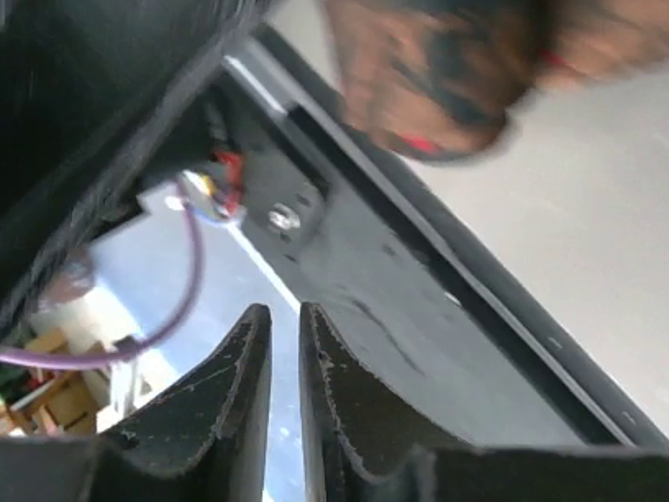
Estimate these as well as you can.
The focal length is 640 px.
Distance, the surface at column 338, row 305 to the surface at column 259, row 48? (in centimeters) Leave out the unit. 15.2
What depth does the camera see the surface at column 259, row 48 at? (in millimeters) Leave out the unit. 342
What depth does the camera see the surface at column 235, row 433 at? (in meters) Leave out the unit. 0.077
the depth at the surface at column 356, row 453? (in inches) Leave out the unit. 2.7
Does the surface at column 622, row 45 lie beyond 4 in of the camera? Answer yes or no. yes
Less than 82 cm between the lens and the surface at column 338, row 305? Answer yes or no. yes
